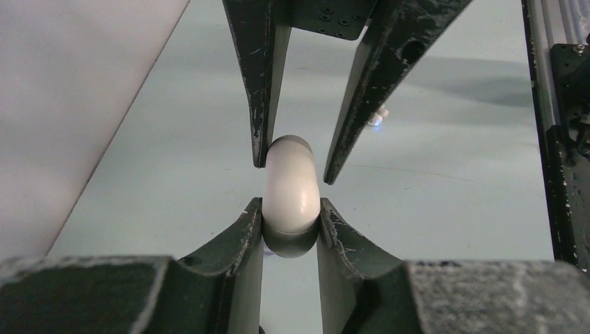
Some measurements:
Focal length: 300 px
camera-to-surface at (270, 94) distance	0.129 m
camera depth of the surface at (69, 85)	0.465 m
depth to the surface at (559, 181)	0.419 m
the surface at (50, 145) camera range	0.449 m
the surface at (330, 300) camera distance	0.085 m
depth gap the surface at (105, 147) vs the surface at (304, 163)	0.409 m
